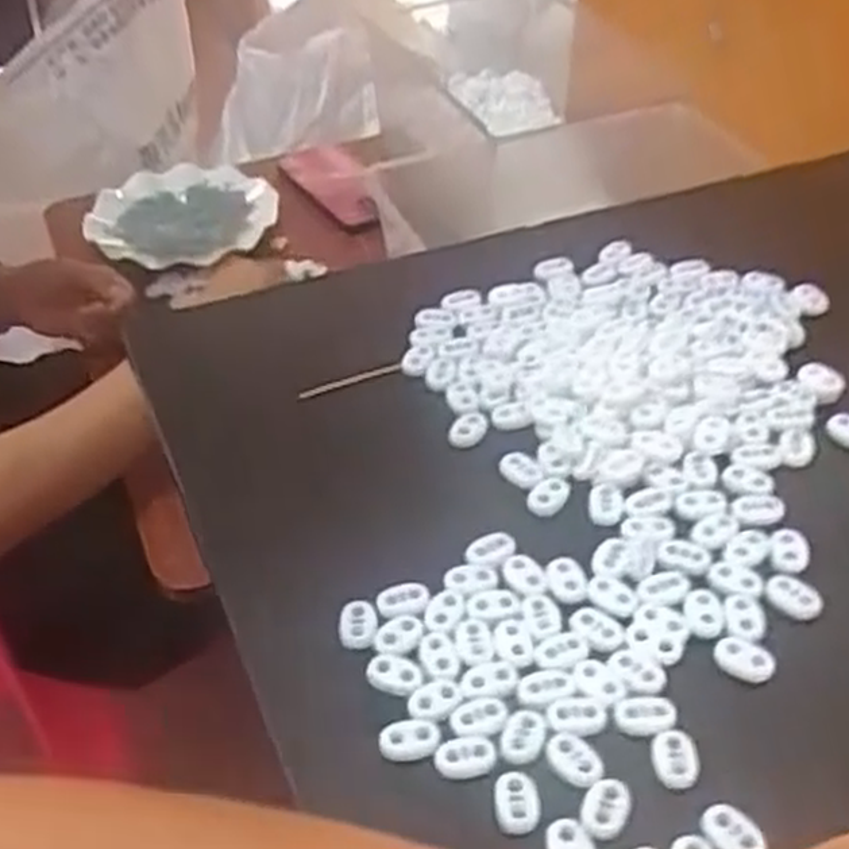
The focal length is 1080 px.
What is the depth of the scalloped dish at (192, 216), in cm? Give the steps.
Endpoints: (82, 223), (279, 207)
Real size ≈ 20.1 cm
Apparent size = sqrt((279 - 82)^2 + (223 - 207)^2) = 198 px
Distance = focal length * real size / apparent size = 1080 * 20.1 / 198 = 109.6 cm
